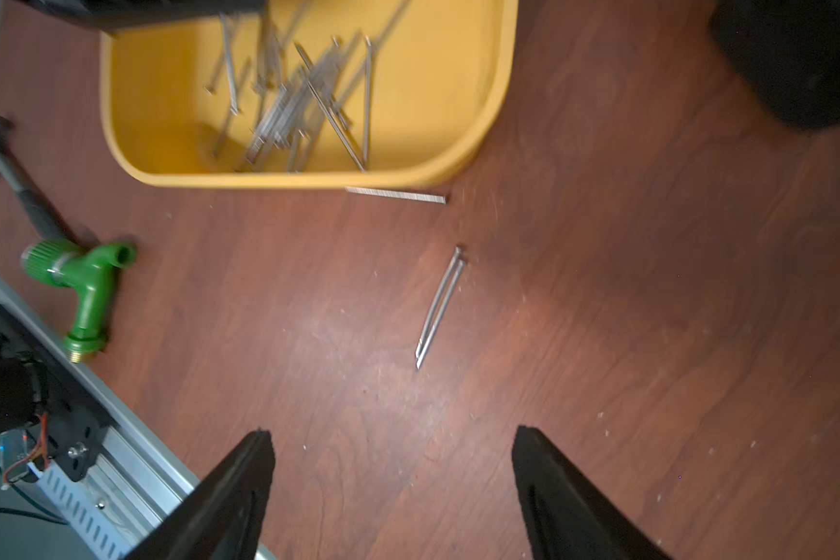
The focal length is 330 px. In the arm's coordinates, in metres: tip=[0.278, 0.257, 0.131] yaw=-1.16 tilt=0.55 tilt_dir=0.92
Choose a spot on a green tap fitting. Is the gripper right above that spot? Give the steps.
Green tap fitting: at (58, 263)
Where the gripper would land: (450, 352)
Offset right in the picture: about -0.338 m
Offset up in the picture: about 0.051 m
Picture right, in the arm's axes = (cos(yaw), sin(yaw)) = (cos(-1.16), sin(-1.16)) = (0.399, -0.917)
Picture up, in the arm's axes = (-sin(yaw), cos(yaw)) = (0.917, 0.399)
Move = offset right * picture right + offset up * picture up = -0.338 * (0.399, -0.917) + 0.051 * (0.917, 0.399) = (-0.088, 0.330) m
Goal = tip + move = (0.278, 0.257) + (-0.088, 0.330) = (0.190, 0.587) m
Distance to move = sqrt((-0.088)^2 + 0.330^2) = 0.342 m
Lined up (within 0.02 m)? 0.342 >= 0.02, so no
